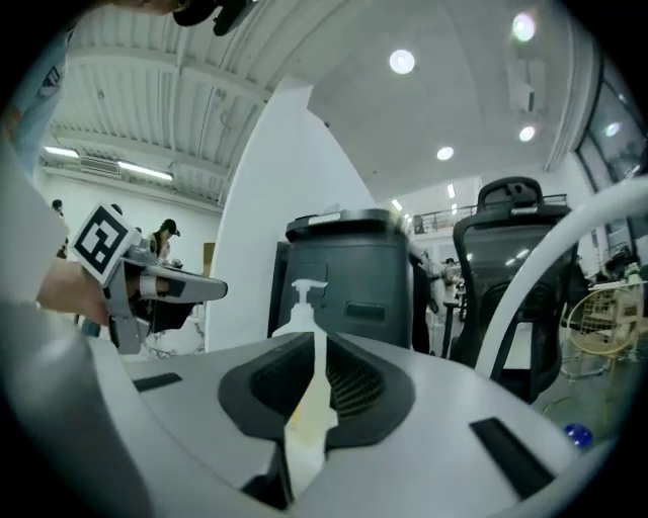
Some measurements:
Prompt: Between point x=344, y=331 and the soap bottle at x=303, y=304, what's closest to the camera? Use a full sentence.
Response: In this photo, of point x=344, y=331 and the soap bottle at x=303, y=304, the one closer to the camera is the soap bottle at x=303, y=304.

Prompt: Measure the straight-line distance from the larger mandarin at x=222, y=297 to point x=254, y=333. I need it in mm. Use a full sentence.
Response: No larger mandarin in view, so I can't say.

